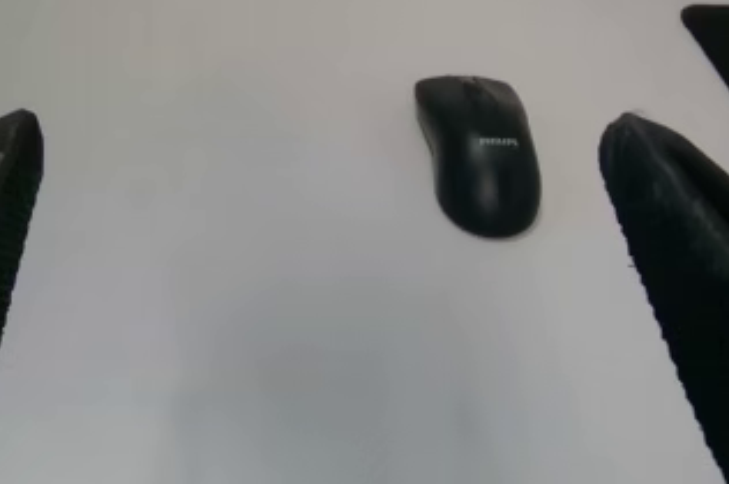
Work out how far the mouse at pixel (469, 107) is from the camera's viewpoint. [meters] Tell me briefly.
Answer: In this image, the depth of the mouse at pixel (469, 107) is roughly 0.405 meters.
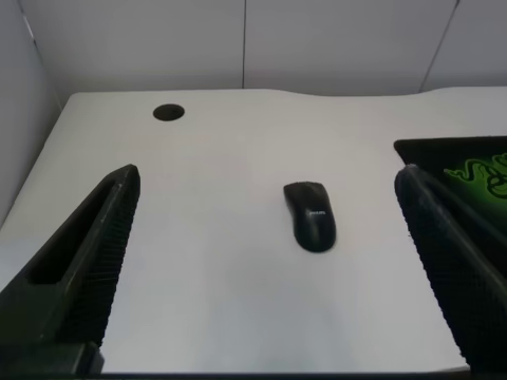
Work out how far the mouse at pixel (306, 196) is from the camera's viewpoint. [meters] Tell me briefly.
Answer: In this image, the depth of the mouse at pixel (306, 196) is roughly 0.454 meters.
